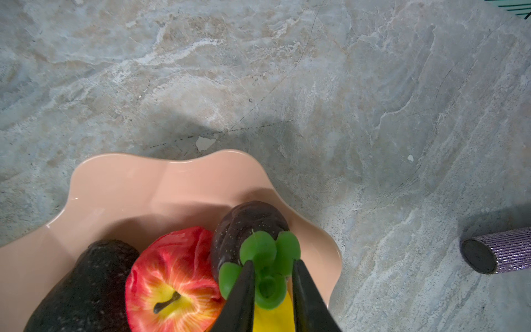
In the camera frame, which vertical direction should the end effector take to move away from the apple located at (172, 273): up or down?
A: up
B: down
A
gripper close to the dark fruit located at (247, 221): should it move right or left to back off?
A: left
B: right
B
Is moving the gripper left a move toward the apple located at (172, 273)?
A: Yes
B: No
A
